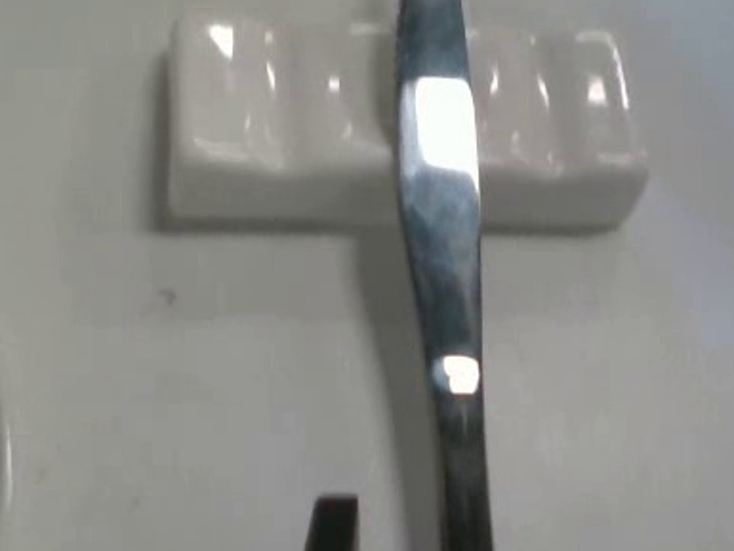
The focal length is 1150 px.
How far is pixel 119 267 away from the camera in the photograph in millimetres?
238

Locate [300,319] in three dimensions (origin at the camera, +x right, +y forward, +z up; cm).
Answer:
(-1.4, 23.9, -0.9)

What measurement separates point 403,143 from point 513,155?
0.02m

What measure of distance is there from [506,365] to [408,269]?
0.03 meters

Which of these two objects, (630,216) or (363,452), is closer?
(363,452)

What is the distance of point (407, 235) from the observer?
0.24 metres

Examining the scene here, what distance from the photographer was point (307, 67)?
246mm

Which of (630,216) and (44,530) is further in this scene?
(630,216)

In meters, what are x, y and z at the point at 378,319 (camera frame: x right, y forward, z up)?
(0.002, 0.242, -0.009)

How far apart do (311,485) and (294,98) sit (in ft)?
0.26

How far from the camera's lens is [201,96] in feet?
0.78

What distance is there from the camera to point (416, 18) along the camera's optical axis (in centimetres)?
24.9

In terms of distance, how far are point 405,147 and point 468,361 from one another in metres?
0.05

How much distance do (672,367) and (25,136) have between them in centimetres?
14.6

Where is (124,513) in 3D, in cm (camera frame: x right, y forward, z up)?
(-4.6, 21.8, -4.5)

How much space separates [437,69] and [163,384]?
8.6 cm

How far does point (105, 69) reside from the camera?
0.26 metres

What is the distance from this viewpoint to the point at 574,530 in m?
0.23

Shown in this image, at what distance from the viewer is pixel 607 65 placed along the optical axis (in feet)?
0.85

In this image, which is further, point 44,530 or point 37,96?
point 37,96

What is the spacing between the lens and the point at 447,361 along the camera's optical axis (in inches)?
9.02
